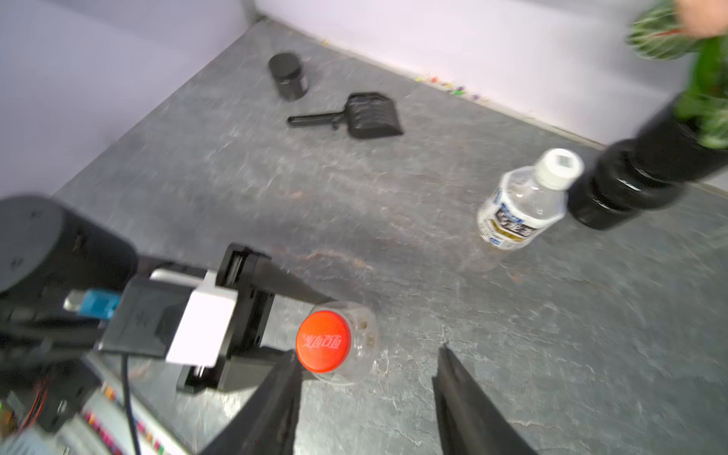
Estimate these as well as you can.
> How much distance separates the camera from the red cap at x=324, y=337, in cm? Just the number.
14.6
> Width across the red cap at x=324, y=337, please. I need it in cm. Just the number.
3.1
